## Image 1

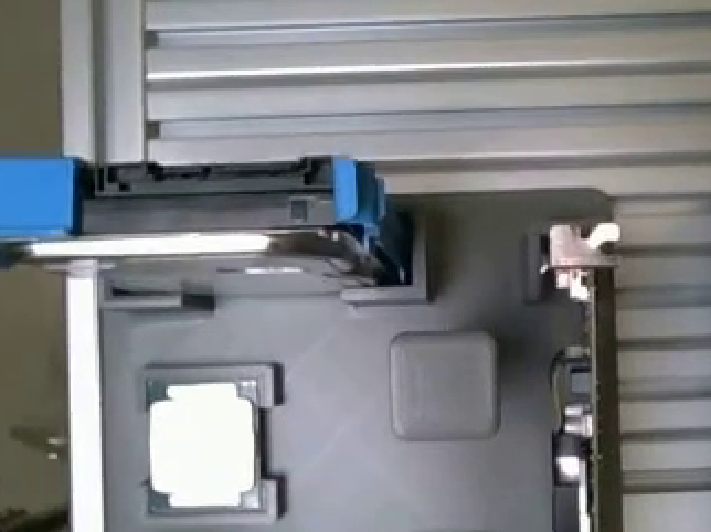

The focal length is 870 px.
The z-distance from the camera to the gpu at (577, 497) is 27.6 cm.
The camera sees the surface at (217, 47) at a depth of 39.8 cm.
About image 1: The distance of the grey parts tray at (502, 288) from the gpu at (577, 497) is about 11.2 cm.
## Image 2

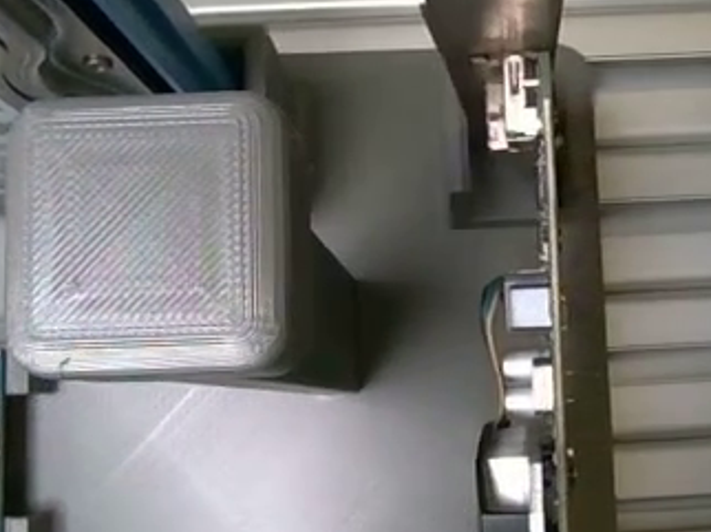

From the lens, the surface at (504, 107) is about 14.9 cm away.
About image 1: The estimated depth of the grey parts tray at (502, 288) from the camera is 36.5 cm.
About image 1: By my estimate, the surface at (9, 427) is 131.9 cm from the camera.
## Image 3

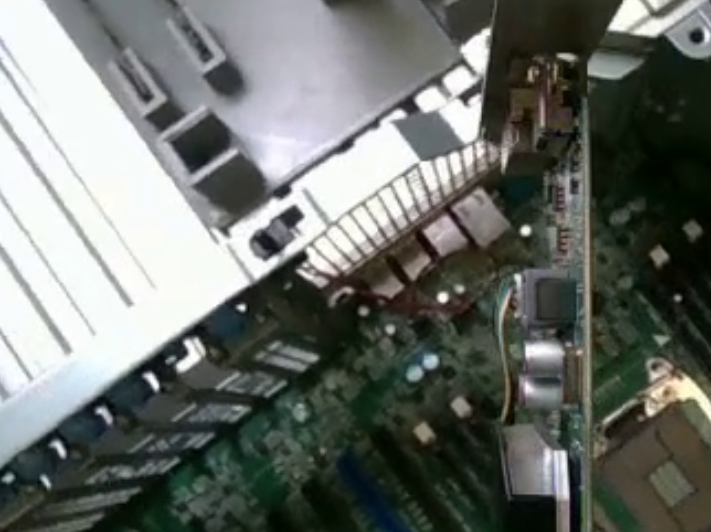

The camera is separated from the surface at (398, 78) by 46.0 cm.
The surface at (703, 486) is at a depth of 37.9 cm.
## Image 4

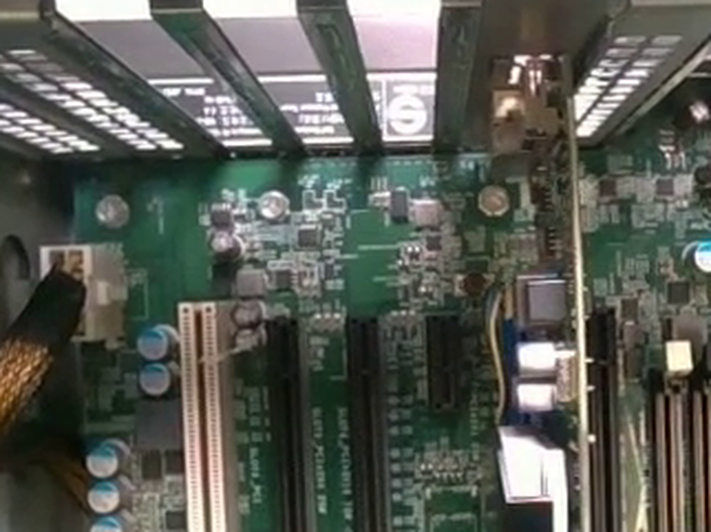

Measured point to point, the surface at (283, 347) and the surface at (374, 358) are 2.4 cm apart.
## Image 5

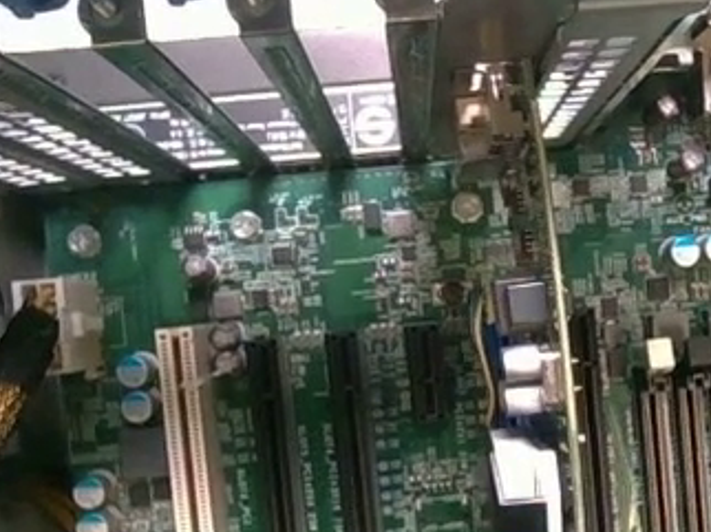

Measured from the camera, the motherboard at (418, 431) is 23.0 cm away.
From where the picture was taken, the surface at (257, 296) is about 23.5 cm away.
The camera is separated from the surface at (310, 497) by 23.1 cm.
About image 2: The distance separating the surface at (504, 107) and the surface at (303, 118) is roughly 9.6 cm.
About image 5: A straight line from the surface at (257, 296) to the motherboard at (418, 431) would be 5.5 cm long.
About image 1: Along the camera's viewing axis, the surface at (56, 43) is 135.9 cm out.
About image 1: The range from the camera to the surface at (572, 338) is 36.0 cm.
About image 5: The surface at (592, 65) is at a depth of 15.2 cm.
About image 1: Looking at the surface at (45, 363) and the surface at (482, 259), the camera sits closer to the surface at (482, 259).
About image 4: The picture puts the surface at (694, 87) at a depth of 21.9 cm.
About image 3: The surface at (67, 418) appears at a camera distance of 28.3 cm.
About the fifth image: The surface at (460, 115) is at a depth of 17.4 cm.
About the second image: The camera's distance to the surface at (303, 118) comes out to 23.6 cm.
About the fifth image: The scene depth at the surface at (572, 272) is 22.9 cm.
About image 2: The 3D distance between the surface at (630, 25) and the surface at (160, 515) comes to 18.0 cm.
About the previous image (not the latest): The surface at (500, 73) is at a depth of 16.2 cm.
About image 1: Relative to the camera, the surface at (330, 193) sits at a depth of 22.5 cm.
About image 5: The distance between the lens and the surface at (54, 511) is 23.2 cm.
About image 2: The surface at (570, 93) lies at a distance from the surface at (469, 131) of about 5.0 cm.
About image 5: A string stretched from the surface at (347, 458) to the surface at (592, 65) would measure 12.4 cm.
